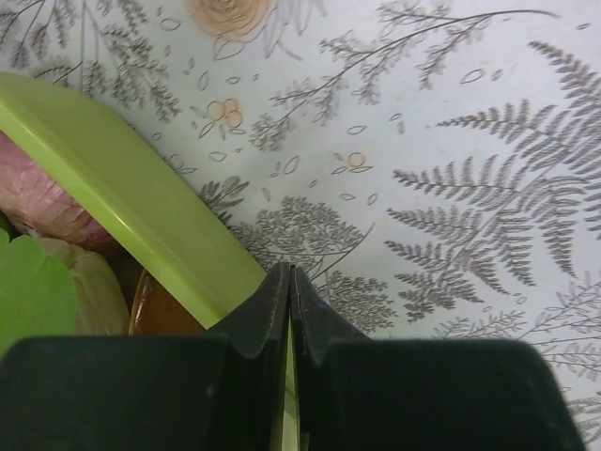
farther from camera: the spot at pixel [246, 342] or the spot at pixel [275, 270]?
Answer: The spot at pixel [275, 270]
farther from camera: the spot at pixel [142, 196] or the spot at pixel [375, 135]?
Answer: The spot at pixel [375, 135]
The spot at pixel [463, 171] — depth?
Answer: About 168 millimetres
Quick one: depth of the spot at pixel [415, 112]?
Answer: About 161 millimetres
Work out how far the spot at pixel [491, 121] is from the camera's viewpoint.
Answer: About 156 millimetres
